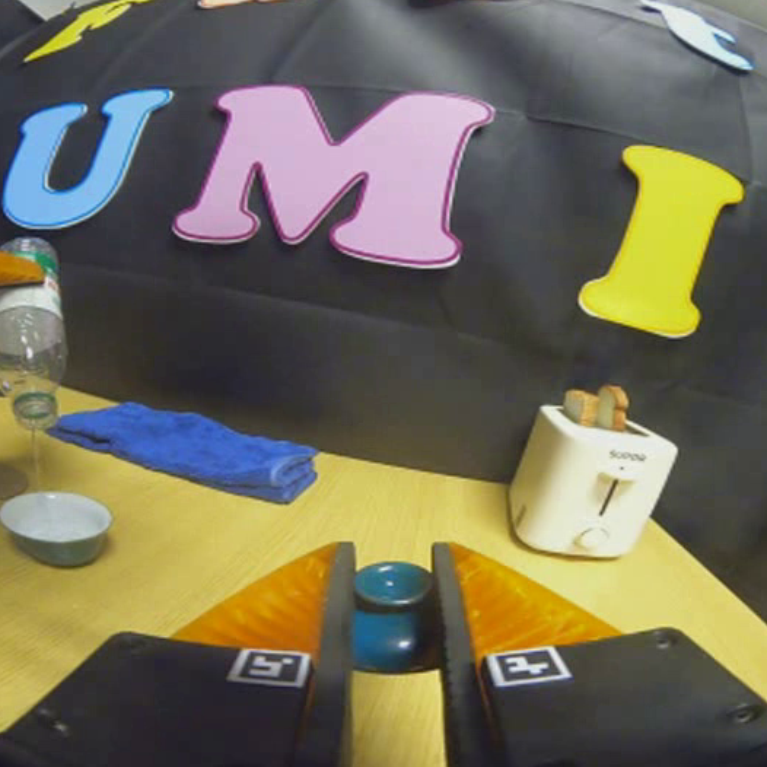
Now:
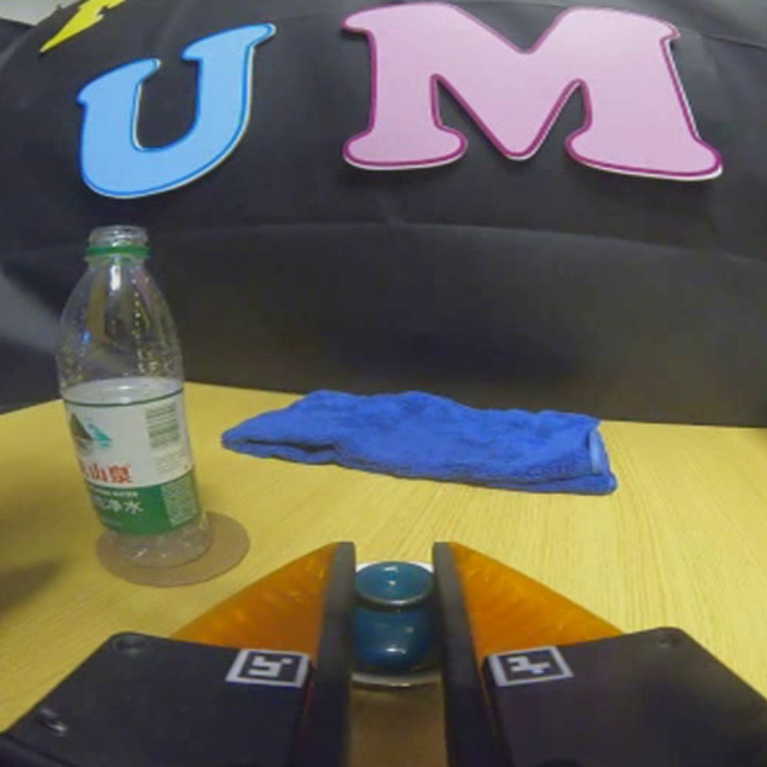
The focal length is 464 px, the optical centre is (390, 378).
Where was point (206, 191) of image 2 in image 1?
[80, 234]
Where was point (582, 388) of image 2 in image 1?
[329, 428]
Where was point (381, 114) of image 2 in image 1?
[207, 193]
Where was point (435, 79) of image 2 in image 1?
[255, 166]
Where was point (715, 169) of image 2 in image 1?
[452, 259]
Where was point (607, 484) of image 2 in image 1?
[281, 496]
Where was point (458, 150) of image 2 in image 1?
[249, 232]
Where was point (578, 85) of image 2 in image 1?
[361, 177]
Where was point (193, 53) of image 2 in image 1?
[109, 107]
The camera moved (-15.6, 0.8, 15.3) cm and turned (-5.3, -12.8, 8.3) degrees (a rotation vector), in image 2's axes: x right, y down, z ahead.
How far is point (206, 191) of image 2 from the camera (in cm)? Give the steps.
In image 1: (80, 234)
Lens distortion: too large to triangulate
Depth ~ 50.3 cm
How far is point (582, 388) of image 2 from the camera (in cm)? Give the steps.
In image 1: (329, 428)
Lens distortion: too large to triangulate
Depth ~ 47.8 cm
